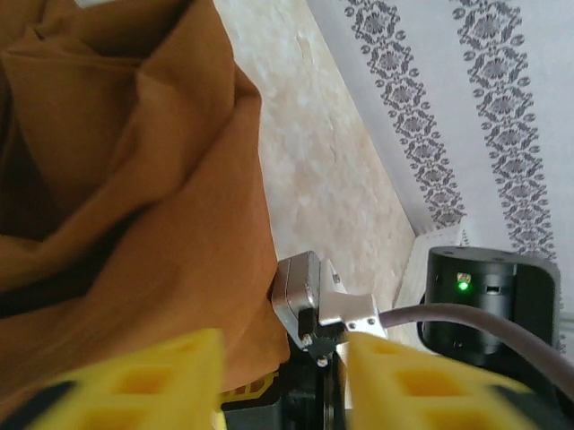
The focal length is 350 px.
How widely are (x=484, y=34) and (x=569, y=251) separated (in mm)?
459

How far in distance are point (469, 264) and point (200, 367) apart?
17.2cm

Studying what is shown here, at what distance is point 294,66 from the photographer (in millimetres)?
474

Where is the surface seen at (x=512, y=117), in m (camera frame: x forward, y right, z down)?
(0.521, 0.346, -0.150)

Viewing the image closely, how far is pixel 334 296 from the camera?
18.2cm

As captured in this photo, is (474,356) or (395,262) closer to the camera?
(474,356)

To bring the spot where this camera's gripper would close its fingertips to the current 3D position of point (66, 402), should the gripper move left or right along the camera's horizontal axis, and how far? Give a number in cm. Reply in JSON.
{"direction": "left", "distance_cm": 3.7}

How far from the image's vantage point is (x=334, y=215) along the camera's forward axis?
0.531 metres

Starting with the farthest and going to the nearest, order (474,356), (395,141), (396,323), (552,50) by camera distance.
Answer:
(395,141), (552,50), (474,356), (396,323)

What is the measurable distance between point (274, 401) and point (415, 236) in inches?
25.16

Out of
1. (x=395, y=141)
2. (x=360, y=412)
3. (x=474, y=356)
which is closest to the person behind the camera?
(x=360, y=412)

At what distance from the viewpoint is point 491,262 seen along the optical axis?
18.9 cm

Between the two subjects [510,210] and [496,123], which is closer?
[496,123]

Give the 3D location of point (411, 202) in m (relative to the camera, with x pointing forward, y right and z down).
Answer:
(0.724, 0.267, -0.033)

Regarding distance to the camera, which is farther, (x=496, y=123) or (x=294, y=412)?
(x=496, y=123)

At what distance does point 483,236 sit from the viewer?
72.6cm

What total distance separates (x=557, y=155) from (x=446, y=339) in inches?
19.32

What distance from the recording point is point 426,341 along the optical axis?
0.222 metres

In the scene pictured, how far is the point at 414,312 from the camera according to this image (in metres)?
0.158

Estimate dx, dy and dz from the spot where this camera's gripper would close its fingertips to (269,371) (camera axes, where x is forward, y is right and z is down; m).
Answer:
(0.109, -0.007, 0.054)

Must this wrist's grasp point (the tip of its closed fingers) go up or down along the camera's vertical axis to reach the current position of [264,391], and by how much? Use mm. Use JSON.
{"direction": "down", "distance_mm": 69}

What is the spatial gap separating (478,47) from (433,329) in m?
0.430

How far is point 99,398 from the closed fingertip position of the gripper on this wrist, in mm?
47

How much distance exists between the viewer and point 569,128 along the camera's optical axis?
49.9 cm

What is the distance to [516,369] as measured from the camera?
188 mm

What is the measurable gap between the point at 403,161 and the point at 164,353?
65.8cm

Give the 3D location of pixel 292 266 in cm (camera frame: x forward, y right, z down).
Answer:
(19.9, 0.7, 2.7)
